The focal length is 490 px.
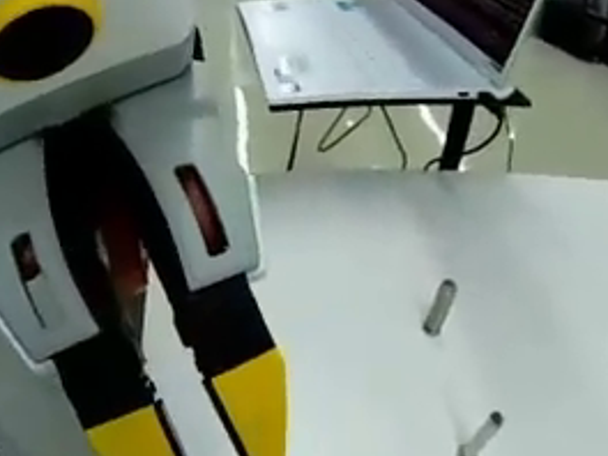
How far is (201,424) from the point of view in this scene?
0.325m

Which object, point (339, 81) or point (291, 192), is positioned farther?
point (291, 192)

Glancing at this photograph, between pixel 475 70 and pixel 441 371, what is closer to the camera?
pixel 441 371

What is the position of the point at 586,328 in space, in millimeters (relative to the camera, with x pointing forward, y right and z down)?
(430, 291, 89)

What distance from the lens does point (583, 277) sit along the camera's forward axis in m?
0.487

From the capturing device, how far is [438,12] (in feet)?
1.872

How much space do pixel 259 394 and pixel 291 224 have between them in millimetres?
386

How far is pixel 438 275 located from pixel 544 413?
0.169m

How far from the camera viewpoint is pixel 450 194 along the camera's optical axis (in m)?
0.576

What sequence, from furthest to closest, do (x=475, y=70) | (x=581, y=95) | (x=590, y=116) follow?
(x=581, y=95) → (x=590, y=116) → (x=475, y=70)

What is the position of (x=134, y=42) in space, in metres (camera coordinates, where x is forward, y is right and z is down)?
(0.100, -0.036, -0.043)

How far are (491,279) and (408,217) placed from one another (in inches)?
4.59

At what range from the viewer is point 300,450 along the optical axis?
0.316 meters

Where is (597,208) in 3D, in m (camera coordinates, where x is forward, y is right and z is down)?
(0.602, 0.418, -0.042)

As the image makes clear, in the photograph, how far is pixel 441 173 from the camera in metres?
0.610

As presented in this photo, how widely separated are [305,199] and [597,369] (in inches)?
14.02

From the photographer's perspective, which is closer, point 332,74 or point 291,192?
point 332,74

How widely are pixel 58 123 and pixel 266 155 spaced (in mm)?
2016

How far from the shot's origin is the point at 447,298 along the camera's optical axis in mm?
376

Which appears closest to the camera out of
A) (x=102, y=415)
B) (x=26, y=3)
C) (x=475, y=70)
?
(x=26, y=3)

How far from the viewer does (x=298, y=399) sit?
34.9 cm

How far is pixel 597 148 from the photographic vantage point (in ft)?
8.344

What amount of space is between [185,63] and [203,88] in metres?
0.010
